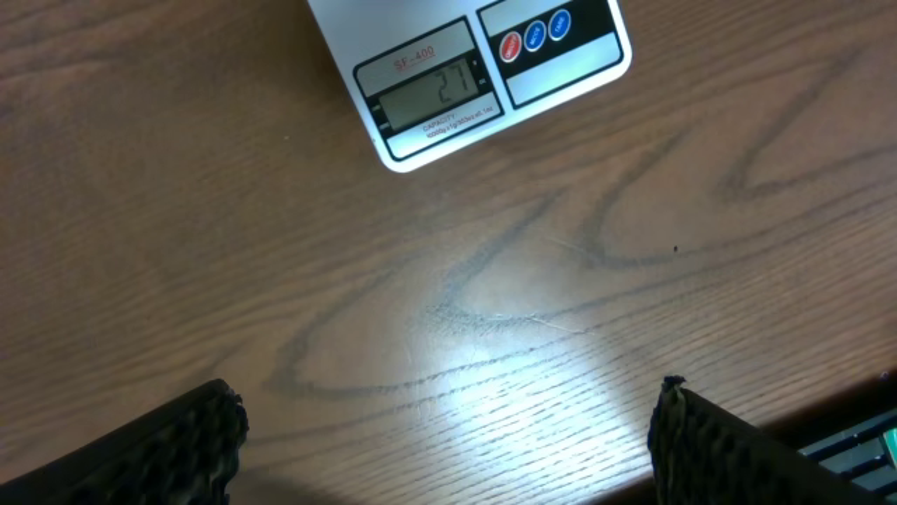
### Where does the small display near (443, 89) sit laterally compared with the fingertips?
4 mm left

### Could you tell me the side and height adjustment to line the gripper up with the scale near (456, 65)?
3 mm right, then 55 mm up

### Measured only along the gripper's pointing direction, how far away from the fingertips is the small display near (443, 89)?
~191 mm

